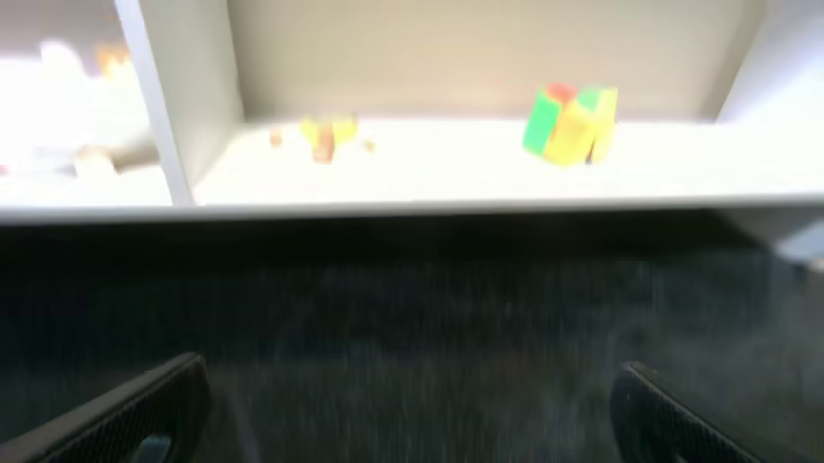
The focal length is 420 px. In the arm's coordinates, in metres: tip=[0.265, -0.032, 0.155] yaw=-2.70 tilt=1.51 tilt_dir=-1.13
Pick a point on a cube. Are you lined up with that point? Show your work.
Cube: at (571, 125)
Going straight down, the gripper lands: below the picture
Gap right in the picture: about 0.126 m
Gap up in the picture: about 0.271 m
Picture right, in the arm's axes = (cos(yaw), sin(yaw)) = (cos(-2.70), sin(-2.70)) = (-0.904, -0.427)
Picture up, in the arm's axes = (-sin(yaw), cos(yaw)) = (0.427, -0.904)
Move = gap right * picture right + gap up * picture up = 0.126 * (-0.904, -0.427) + 0.271 * (0.427, -0.904) = (0.002, -0.299) m
Target = tip + move = (0.265, -0.032) + (0.002, -0.299) = (0.267, -0.331) m
Distance to move = sqrt(0.002^2 + (-0.299)^2) = 0.299 m
Lined up (within 0.02 m)? 0.299 >= 0.02, so no
